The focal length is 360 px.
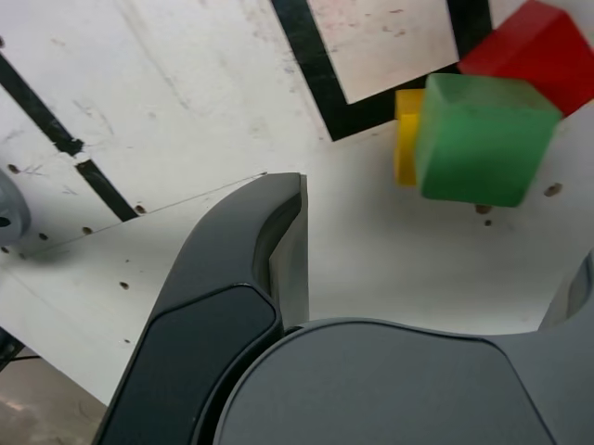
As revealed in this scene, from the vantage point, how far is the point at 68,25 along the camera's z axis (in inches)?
8.28

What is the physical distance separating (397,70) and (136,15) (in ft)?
0.487

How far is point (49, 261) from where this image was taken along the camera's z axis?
1.151 ft

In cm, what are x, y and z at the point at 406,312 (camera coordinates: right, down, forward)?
(9.7, 7.7, 31.1)

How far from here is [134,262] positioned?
0.332 metres

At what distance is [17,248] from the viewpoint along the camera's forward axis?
0.347m

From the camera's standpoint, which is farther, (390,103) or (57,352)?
(57,352)

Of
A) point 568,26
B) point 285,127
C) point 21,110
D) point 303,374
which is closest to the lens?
point 303,374

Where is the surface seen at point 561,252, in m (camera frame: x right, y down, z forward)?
(0.185, 0.021, 0.248)

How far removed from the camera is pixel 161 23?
7.93 inches

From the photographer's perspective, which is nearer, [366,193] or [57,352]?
[366,193]

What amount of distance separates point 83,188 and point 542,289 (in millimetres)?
364

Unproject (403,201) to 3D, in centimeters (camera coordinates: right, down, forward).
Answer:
(7.4, -1.4, 24.5)

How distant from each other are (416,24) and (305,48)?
5.8 centimetres

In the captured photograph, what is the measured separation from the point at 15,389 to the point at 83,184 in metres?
2.709

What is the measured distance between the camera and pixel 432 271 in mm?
278

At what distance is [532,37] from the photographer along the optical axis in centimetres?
14.7

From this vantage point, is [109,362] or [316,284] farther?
[109,362]

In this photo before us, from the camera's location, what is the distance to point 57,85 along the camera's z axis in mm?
235

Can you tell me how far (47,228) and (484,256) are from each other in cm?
36.4

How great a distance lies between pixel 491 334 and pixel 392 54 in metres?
0.248

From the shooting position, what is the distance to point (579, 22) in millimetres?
170

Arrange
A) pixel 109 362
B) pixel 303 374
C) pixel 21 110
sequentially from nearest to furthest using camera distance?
1. pixel 303 374
2. pixel 21 110
3. pixel 109 362
